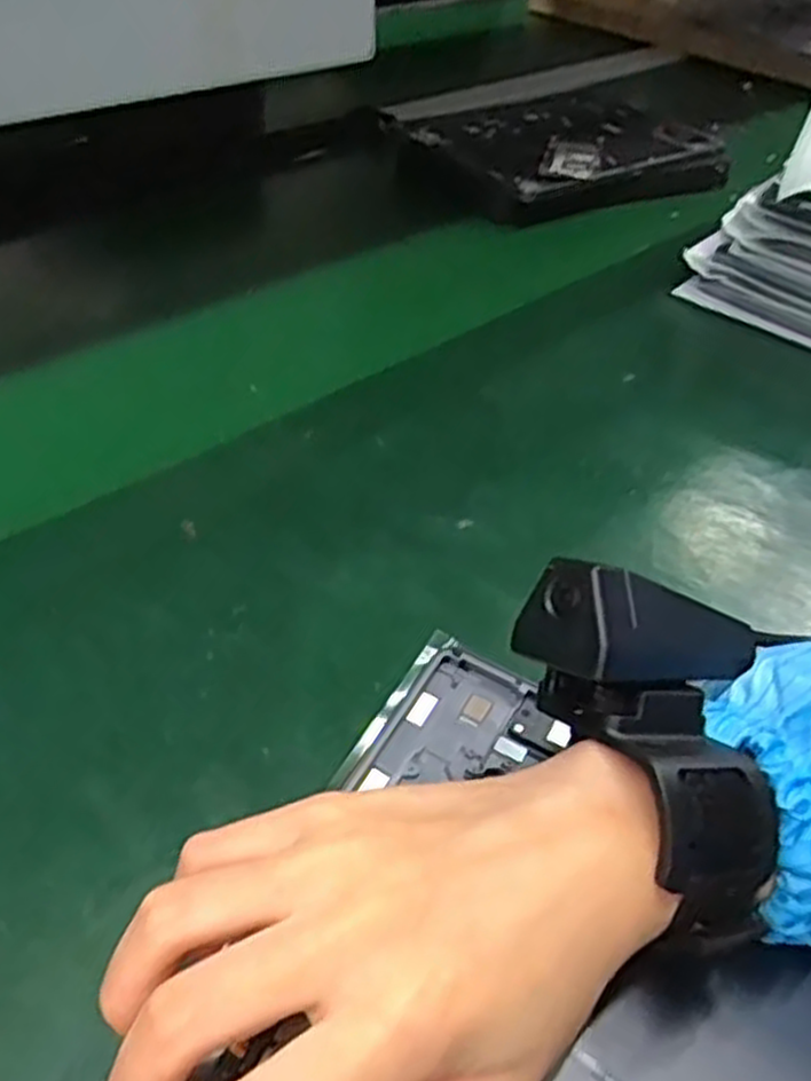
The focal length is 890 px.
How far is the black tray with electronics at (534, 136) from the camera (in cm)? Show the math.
Edges: (429, 184), (713, 129)
Actual size ≈ 24.9 cm
Size in pixels = √((713 - 429)² + (184 - 129)²) = 289 px
Depth = focal length · actual size / size in pixels = 890 · 24.9 / 289 = 76.7 cm
